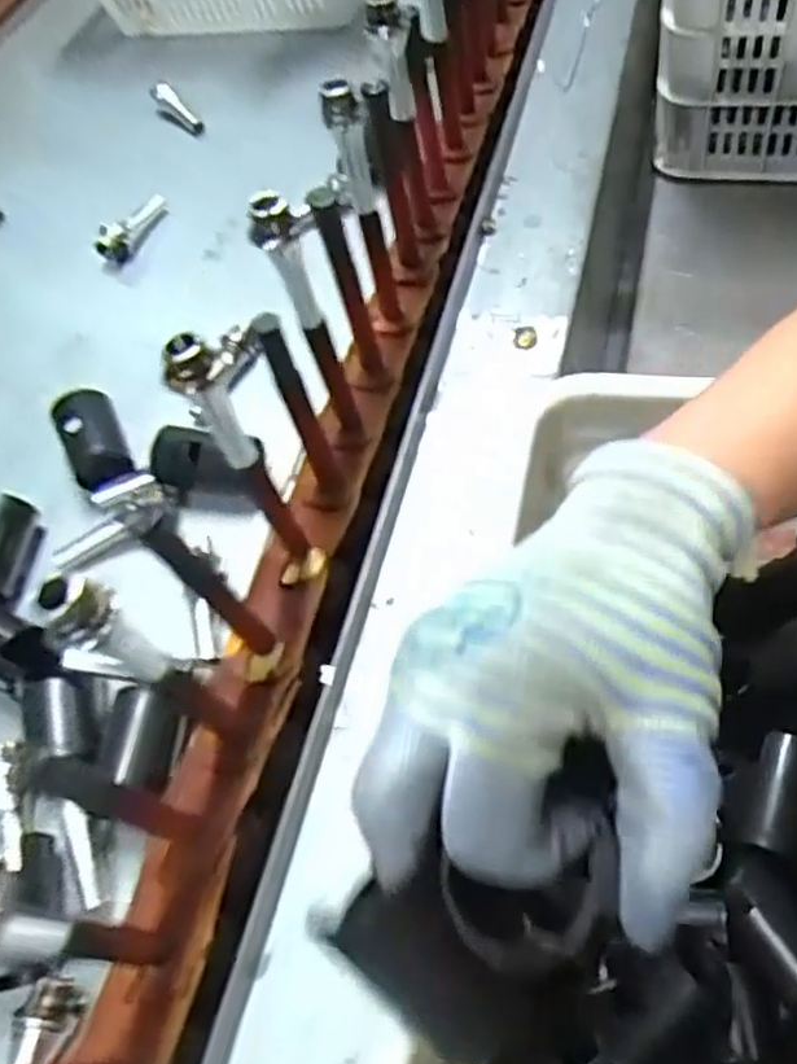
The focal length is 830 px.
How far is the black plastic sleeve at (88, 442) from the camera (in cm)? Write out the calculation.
Edge pixels: (71, 391), (109, 486)
Actual size ≈ 7.2 cm
Size in the image = √((109 − 71)² + (486 − 391)²) = 102 px
Depth = focal length × actual size ÷ size in the image = 830 × 7.2 ÷ 102 = 58.6 cm
